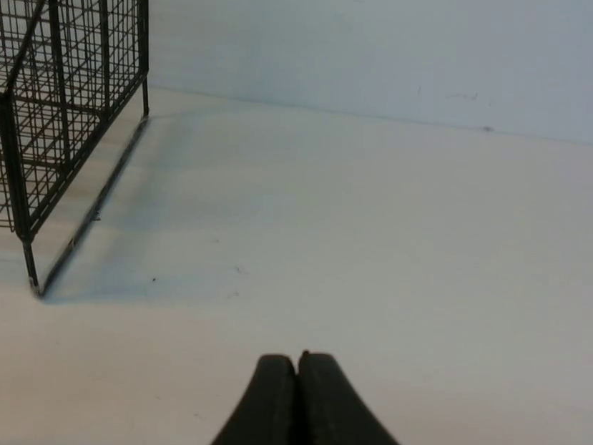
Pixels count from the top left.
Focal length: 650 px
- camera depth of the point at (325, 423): 8.8 cm.
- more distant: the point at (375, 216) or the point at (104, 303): The point at (375, 216).
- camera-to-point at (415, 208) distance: 44.0 cm.
